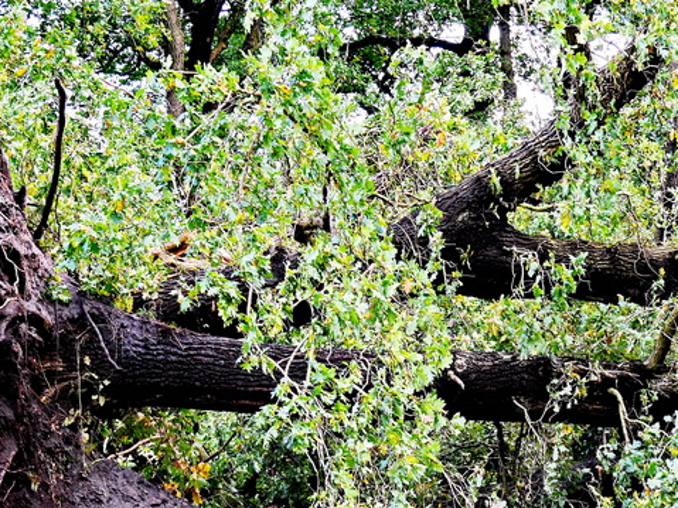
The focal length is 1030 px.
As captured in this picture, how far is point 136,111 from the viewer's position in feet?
14.0

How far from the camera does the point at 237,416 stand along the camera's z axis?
24.4 ft

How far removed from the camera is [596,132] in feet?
16.7

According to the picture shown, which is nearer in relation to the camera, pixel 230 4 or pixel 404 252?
pixel 404 252

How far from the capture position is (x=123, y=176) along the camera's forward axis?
4.37m

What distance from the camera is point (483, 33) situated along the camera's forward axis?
12.2 meters

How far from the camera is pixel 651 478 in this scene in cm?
490

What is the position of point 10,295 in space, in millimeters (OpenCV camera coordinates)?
(-1435, 180, 4502)

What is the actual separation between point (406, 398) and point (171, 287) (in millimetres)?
2243

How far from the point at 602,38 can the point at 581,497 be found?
379 centimetres

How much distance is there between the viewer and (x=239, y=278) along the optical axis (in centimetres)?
440

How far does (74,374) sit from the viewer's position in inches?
208

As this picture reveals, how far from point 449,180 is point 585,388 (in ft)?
5.02

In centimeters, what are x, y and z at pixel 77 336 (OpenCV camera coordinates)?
(-135, 42, 532)

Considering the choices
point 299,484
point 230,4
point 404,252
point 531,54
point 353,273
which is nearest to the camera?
point 353,273

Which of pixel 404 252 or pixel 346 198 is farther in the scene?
pixel 404 252

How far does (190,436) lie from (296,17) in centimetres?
356

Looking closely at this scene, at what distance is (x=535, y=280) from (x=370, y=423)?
1979mm

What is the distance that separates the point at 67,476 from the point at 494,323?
286cm

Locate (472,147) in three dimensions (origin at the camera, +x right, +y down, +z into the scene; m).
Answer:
(0.67, -0.53, 5.17)

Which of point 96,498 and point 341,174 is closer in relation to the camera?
point 341,174

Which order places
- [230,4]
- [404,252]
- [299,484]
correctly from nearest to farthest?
[404,252], [299,484], [230,4]

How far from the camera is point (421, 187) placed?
20.4 ft
